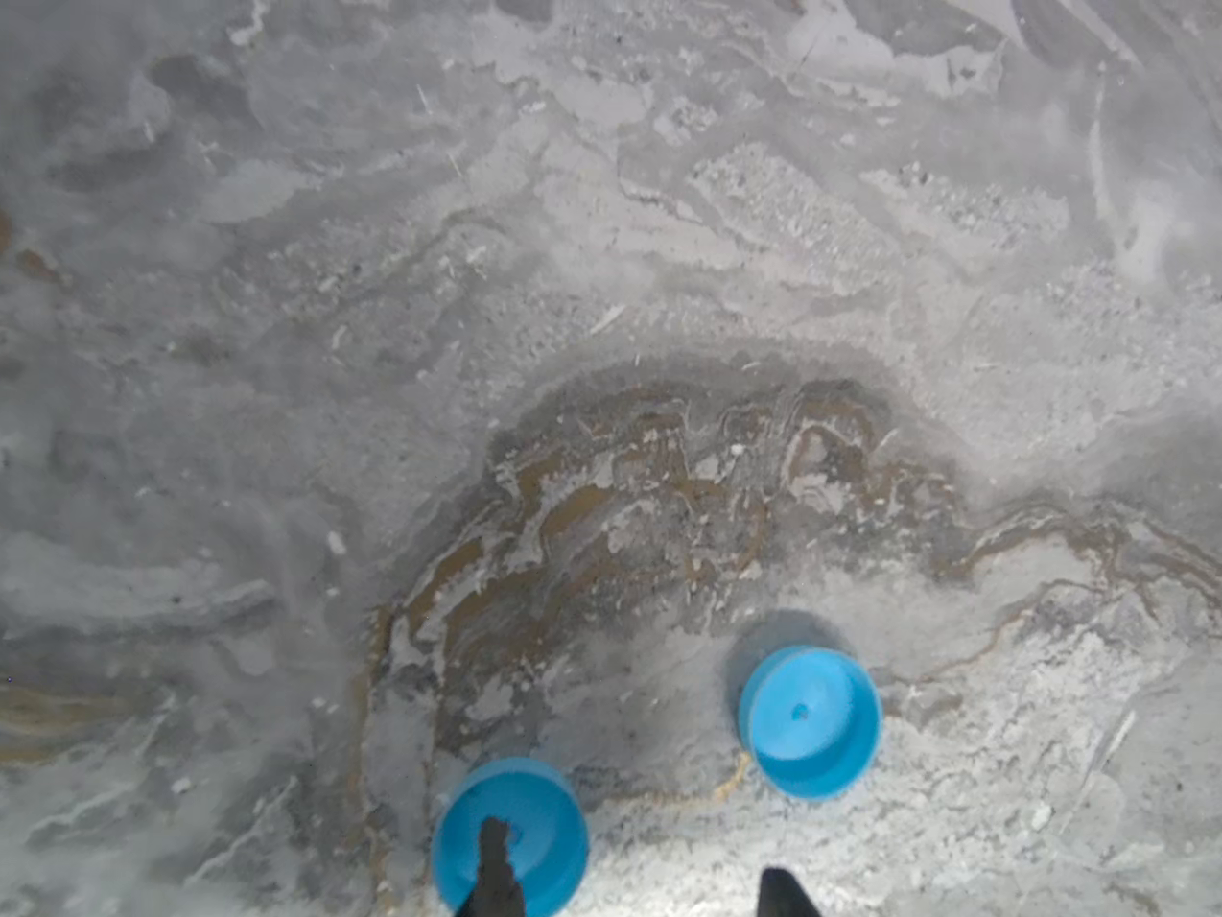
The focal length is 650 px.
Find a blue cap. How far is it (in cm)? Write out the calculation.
Position in the image: (810, 713)
Endpoints: (767, 658), (856, 778)
Span in the image = sqrt((856 - 767)^2 + (778 - 658)^2) = 149 px
Physical span ≈ 2.8 cm
Distance from the camera = focal length * physical span / span in the image = 650 * 2.8 / 149 = 12.2 cm
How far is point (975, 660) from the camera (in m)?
0.134
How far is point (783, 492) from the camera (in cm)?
12.6
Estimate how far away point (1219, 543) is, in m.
0.145
